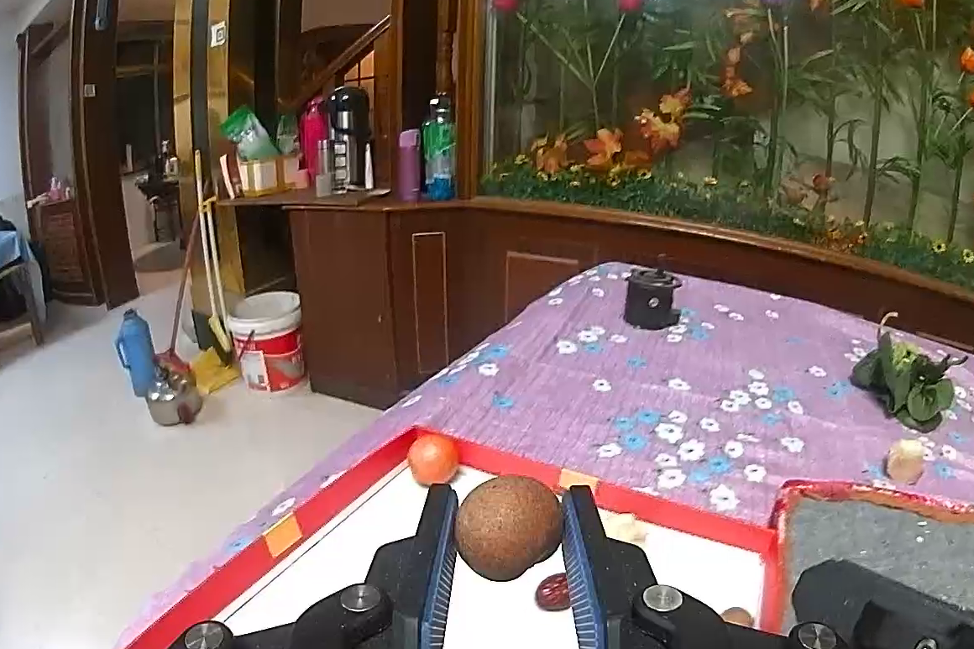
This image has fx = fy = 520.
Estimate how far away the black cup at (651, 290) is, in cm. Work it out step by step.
Physical span ≈ 7.5 cm
Edge pixels: (651, 269), (651, 330)
Apparent span = 330 − 269 = 61 px
Distance from the camera = focal length × physical span / apparent span = 520 × 7.5 / 61 = 63.9 cm
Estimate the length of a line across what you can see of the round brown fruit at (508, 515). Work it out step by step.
Physical span ≈ 2.4 cm
Edge pixels: (504, 581), (512, 475)
Apparent span = √((512 − 504)² + (581 − 475)²) = 106 px
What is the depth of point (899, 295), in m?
1.141
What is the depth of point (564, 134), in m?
1.410
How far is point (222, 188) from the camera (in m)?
1.704
